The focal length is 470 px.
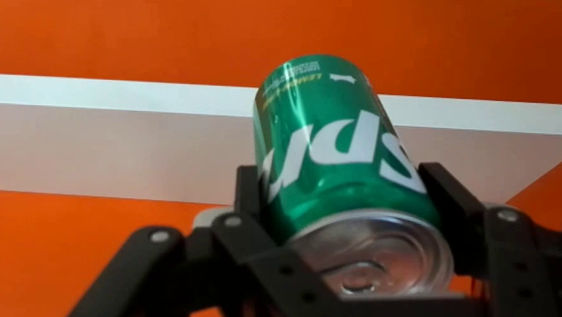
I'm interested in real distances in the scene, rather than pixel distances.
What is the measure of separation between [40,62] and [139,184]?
0.937ft

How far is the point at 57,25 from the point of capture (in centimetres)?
65.4

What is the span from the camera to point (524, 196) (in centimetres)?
56.9

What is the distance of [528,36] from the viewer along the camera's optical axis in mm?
680

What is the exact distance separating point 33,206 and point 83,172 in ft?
0.358

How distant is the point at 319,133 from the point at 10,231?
0.478 metres

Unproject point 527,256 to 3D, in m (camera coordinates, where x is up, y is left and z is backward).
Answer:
(-0.021, -0.053, -0.105)

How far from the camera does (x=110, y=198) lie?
524mm

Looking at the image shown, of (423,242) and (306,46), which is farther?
(306,46)

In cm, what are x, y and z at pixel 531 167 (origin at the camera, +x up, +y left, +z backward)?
(-0.7, -20.6, -39.9)

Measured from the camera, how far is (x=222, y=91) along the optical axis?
35.2 cm

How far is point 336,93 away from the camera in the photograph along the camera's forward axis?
0.169 meters

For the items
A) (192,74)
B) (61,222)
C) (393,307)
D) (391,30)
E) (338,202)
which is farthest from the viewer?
(391,30)

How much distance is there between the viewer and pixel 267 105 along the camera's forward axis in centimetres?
18.1

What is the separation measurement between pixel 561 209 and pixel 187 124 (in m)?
0.455

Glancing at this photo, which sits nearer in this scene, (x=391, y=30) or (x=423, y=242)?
(x=423, y=242)

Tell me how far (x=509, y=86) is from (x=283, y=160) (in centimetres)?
58.3

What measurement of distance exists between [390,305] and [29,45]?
0.685 meters

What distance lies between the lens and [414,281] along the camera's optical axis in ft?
0.476

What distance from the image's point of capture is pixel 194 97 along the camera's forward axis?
13.73 inches

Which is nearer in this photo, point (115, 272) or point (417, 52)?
point (115, 272)

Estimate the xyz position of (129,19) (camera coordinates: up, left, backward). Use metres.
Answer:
(0.202, 0.220, -0.663)

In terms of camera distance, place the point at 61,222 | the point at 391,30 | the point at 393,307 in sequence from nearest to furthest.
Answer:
the point at 393,307, the point at 61,222, the point at 391,30
